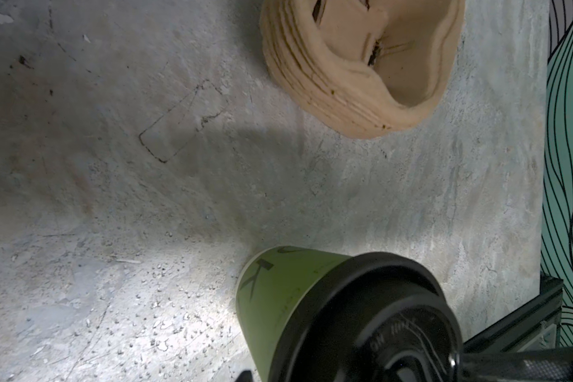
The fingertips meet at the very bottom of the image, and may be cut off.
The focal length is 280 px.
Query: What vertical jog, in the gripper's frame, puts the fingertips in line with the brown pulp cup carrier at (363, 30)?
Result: Move 4.4 inches up.
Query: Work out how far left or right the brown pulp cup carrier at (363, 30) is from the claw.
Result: Should be 1.3 inches right.
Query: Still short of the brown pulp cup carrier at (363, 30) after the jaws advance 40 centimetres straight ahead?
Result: No.
